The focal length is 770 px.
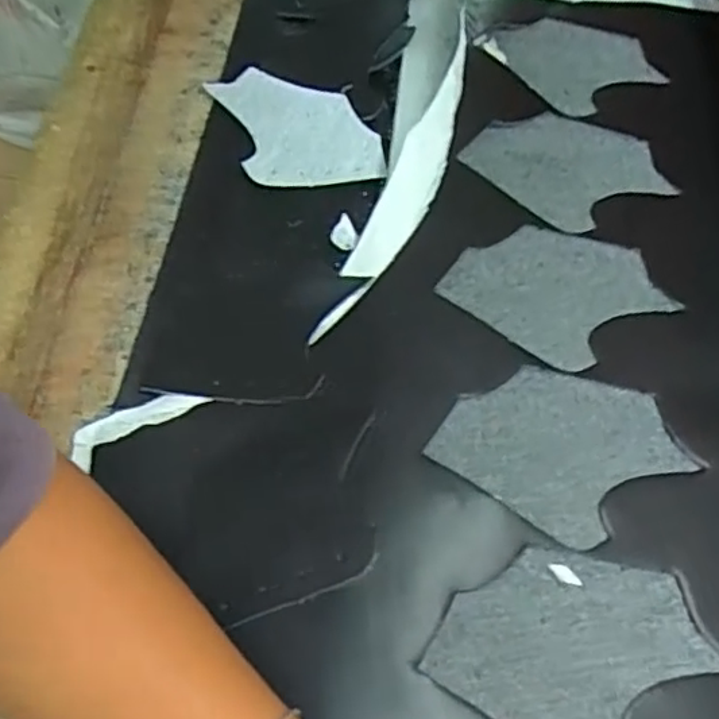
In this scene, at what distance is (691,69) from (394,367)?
1.153 ft

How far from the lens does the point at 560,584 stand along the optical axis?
0.40 m

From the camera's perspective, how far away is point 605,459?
17.14 inches

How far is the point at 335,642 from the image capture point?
379 millimetres

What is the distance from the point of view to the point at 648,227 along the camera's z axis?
0.52 m

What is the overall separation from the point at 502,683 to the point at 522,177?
1.087ft

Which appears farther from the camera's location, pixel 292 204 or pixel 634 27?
pixel 634 27

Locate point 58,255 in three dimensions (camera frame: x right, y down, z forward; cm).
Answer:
(-18.3, -6.3, 46.7)

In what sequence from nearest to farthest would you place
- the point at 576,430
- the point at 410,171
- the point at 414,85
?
the point at 576,430
the point at 410,171
the point at 414,85

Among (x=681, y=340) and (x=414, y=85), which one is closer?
(x=681, y=340)

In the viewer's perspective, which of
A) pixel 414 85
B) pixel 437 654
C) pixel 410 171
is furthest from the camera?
pixel 414 85

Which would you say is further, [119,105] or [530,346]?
[119,105]

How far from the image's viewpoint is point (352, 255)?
19.65 inches

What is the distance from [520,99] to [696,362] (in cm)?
23.4

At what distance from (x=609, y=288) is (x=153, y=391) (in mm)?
294

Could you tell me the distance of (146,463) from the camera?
426 millimetres

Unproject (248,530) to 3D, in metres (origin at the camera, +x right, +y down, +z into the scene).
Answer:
(-0.059, 0.091, 0.407)

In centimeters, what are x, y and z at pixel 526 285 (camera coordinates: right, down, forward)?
(10.8, -4.8, 49.2)

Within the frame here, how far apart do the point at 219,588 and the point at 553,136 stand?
1.260 feet

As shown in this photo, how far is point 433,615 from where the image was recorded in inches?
15.25

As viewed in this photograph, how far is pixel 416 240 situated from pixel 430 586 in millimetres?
221

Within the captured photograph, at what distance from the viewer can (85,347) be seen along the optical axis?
0.46 metres

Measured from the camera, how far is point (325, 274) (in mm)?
506
